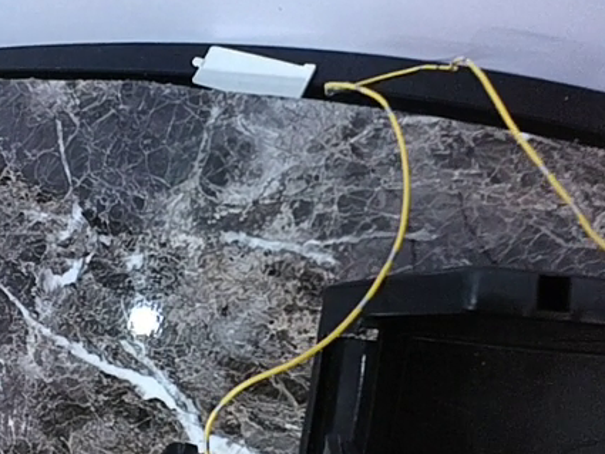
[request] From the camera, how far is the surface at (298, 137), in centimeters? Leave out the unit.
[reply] 19.6
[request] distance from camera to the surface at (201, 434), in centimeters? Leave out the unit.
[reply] 17.2
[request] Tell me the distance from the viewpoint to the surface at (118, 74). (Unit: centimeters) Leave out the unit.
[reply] 25.0
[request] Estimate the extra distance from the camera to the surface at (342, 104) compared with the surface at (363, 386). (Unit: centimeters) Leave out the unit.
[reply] 9.2
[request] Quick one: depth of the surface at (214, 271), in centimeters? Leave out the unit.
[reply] 18.9
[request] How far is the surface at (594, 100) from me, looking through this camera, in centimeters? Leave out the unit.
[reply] 18.8
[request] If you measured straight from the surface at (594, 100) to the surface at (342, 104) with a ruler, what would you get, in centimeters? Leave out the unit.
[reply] 11.7
